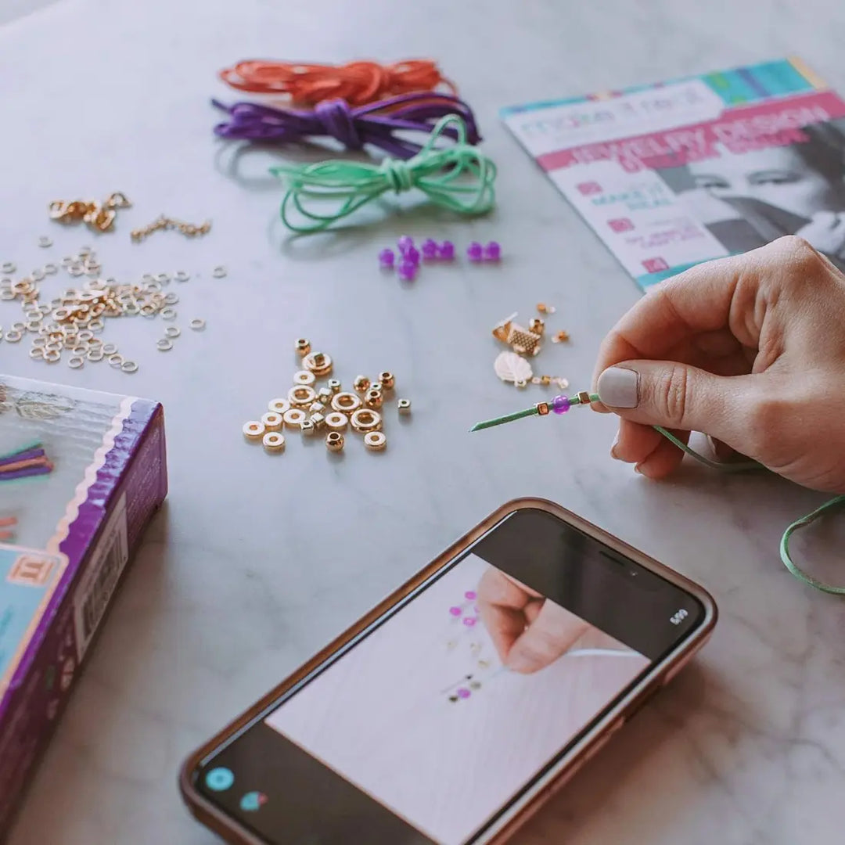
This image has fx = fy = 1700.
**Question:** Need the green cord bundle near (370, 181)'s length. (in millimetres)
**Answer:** 97 millimetres.

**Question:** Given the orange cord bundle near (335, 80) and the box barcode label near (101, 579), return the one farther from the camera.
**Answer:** The orange cord bundle.

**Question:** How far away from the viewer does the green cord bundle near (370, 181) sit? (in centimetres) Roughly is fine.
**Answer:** 76 centimetres.

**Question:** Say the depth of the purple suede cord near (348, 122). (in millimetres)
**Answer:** 781 millimetres.

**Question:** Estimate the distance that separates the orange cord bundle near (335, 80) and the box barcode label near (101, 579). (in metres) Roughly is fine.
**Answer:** 0.33 metres.

